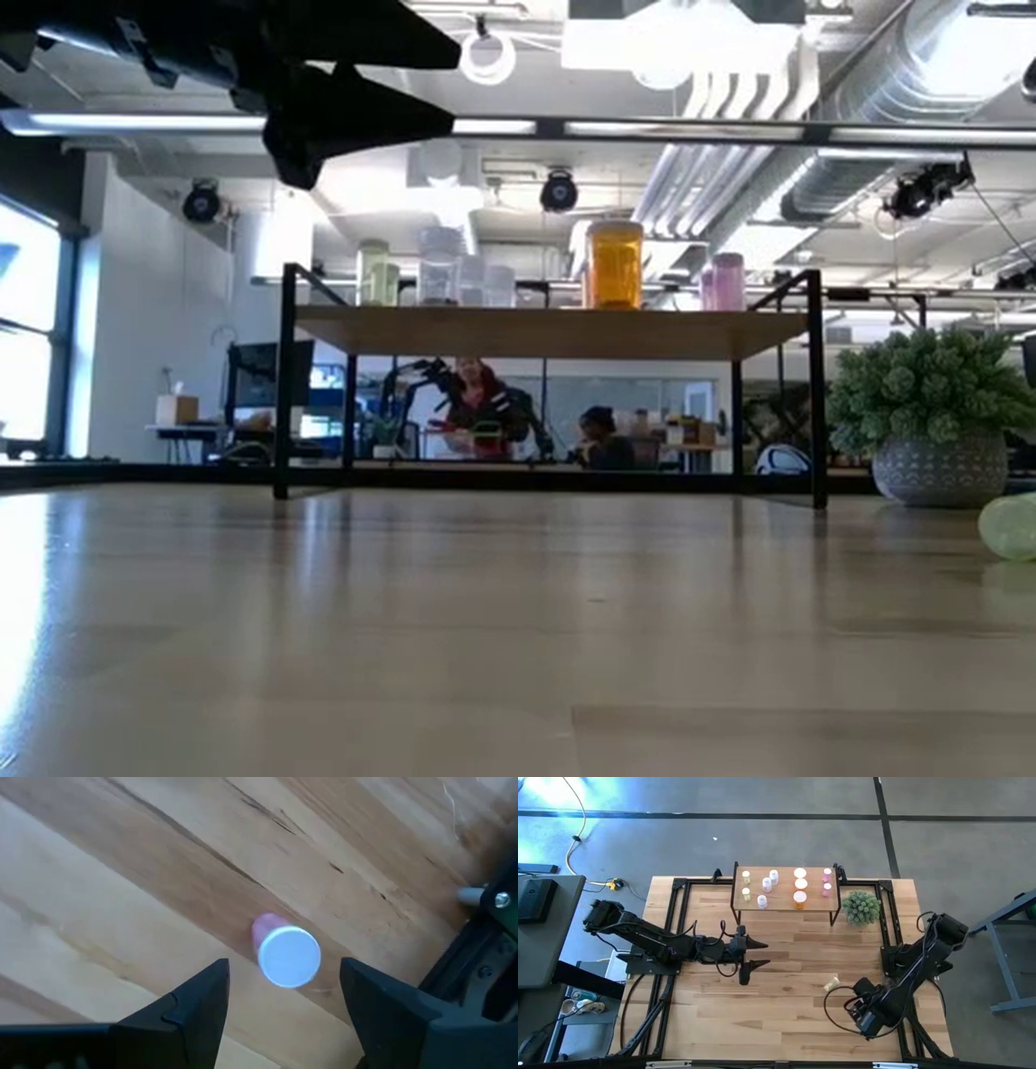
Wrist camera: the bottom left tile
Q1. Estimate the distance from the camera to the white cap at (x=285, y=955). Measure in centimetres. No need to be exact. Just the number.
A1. 11

